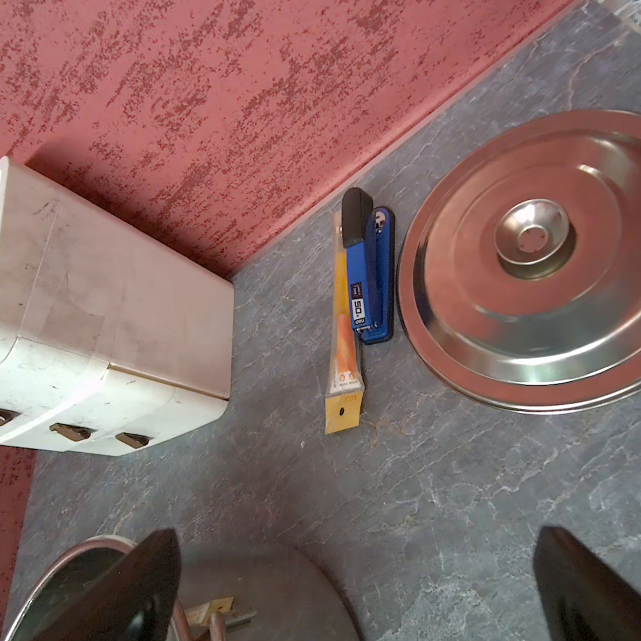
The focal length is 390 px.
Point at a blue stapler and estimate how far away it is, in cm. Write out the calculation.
Pixel: (367, 224)
Edges: (368, 194), (368, 344)
Apparent size = 344 − 194 = 150 px
Physical size ≈ 14.8 cm
Distance from the camera = focal length × physical size ÷ apparent size = 390 × 14.8 ÷ 150 = 38.5 cm
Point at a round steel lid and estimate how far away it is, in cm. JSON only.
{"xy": [571, 257], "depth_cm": 30.6}
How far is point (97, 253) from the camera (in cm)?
41.5
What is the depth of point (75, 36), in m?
0.357
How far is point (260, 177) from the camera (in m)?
0.514
